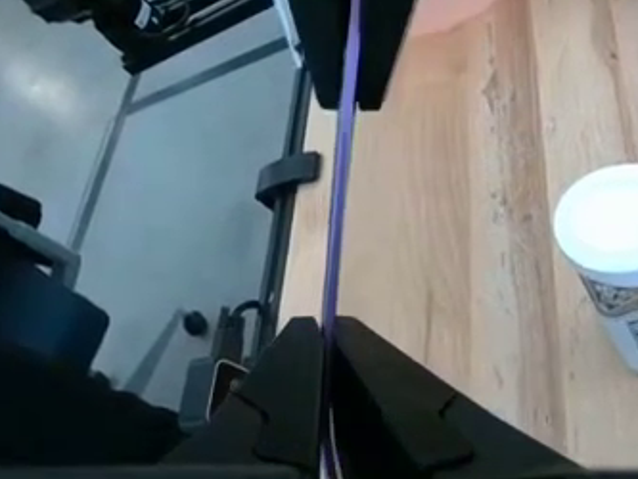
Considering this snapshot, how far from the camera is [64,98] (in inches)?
113.02

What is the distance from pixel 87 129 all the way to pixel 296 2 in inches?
107.40

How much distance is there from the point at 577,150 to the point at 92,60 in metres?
2.93

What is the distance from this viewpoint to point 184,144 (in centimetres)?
212.9

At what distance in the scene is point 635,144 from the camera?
1.170 ft

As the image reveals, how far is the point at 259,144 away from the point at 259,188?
142.6 centimetres

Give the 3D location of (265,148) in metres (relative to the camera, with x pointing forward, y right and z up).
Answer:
(1.877, -0.168, 0.277)

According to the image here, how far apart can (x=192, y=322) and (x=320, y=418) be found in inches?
65.48

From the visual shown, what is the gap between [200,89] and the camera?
7.370 feet

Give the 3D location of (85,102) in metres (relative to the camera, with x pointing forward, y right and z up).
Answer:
(2.732, -1.072, 0.626)

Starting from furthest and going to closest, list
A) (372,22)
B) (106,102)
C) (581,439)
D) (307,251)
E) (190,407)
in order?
(106,102), (307,251), (190,407), (581,439), (372,22)

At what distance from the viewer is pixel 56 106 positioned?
113.29 inches

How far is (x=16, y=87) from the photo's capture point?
3.21 m

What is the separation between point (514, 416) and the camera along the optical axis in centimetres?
32.2

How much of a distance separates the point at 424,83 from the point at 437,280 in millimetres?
164

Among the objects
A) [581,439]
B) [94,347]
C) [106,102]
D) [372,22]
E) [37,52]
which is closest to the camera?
[372,22]

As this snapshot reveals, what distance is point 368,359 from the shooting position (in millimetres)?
86

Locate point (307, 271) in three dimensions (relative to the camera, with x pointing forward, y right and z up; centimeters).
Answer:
(44.1, -1.0, -2.2)

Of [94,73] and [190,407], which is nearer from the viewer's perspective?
[190,407]

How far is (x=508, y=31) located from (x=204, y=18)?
0.37 metres

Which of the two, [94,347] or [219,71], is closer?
[94,347]

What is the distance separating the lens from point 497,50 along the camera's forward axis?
1.452ft

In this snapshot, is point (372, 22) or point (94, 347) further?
point (94, 347)
